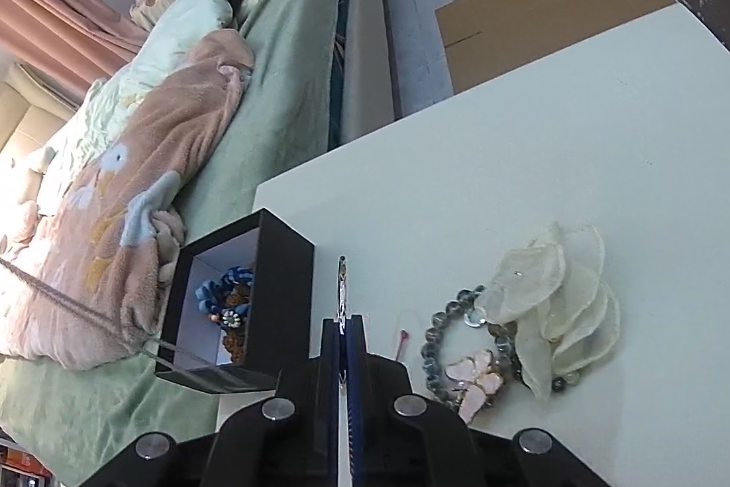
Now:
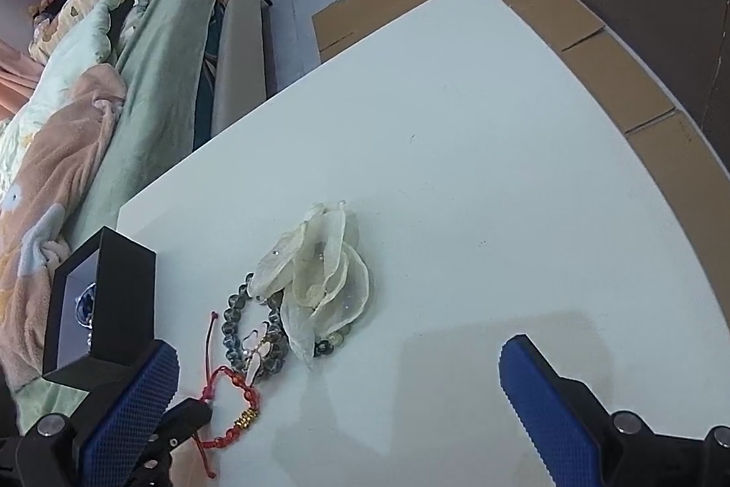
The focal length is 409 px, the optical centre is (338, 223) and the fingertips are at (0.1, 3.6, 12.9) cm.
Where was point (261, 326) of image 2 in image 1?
[479, 354]
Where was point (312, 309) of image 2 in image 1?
[555, 343]
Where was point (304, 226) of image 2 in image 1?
[560, 249]
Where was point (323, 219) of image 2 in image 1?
[564, 241]
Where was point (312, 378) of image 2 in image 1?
[543, 419]
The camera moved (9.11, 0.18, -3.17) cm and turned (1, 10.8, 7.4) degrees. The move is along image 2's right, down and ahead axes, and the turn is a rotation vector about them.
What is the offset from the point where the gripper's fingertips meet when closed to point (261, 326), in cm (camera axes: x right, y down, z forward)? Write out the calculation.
Match in image 1: (479, 354)
Lens distortion: too large to triangulate
Depth ≈ 24.7 cm
Right of the camera ≈ -4.8 cm
Down from the camera ≈ 6.4 cm
From the fingertips = (right, down, depth) − fingertips = (-4.8, 6.4, 24.7) − (0.1, 3.6, 12.9) = (-4.9, 2.8, 11.8) cm
Between the fingers? no
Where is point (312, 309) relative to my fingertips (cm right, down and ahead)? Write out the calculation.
Match in image 1: (555, 343)
Lens distortion: too large to triangulate
Depth ≈ 21.9 cm
Right of the camera = (x − centre x) × depth / focal length = (312 − 338) × 21.9 / 409 = -1.4 cm
Down from the camera = (y − centre y) × depth / focal length = (309 − 223) × 21.9 / 409 = 4.6 cm
From the fingertips = (right, down, depth) − fingertips = (-1.4, 4.6, 21.9) − (0.1, 3.6, 12.9) = (-1.5, 1.0, 9.0) cm
Between the fingers? no
